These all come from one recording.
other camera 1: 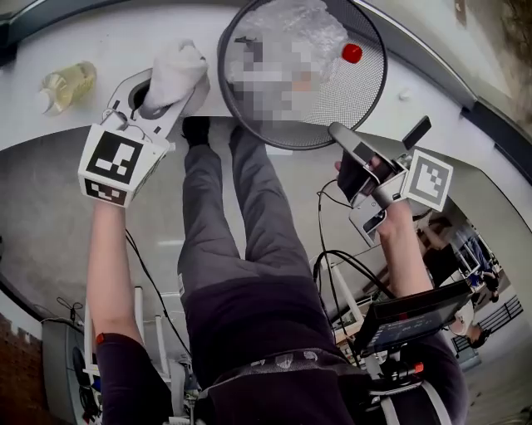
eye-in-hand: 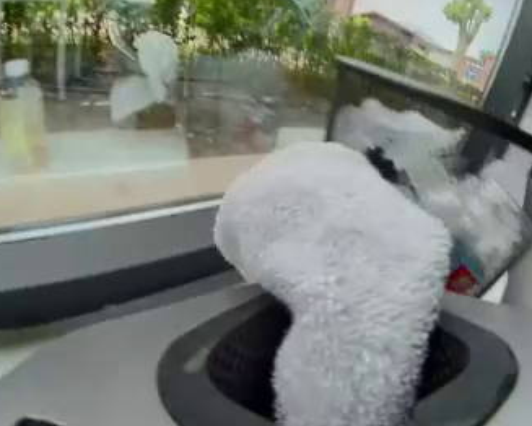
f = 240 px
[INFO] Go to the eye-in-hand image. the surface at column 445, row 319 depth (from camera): 2.6 inches
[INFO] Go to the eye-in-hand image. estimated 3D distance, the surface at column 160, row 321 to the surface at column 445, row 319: 3.7 inches
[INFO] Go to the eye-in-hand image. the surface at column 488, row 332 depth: 2.2 inches
